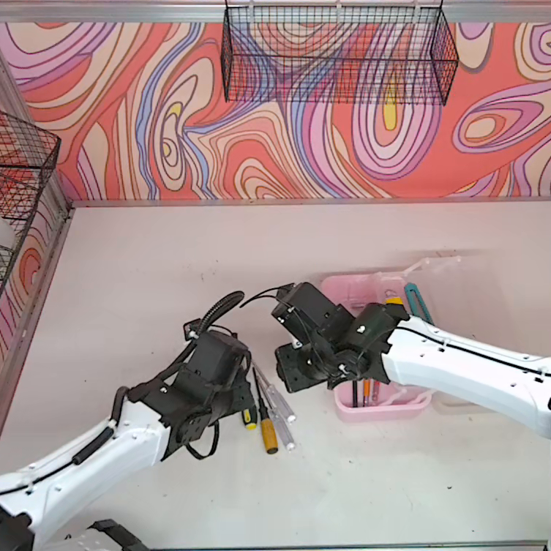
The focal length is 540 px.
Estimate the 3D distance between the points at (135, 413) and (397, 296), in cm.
54.2
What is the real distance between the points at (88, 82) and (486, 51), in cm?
76.9
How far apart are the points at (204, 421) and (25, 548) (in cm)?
24.8
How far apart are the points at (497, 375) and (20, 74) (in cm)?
99.1
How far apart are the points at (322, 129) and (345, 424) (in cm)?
60.1
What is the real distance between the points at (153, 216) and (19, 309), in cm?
35.3
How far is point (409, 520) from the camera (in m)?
0.82
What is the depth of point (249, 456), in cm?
87.2
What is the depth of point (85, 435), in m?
0.53
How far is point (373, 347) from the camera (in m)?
0.58
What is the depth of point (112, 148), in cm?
117.3
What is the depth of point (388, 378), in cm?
59.7
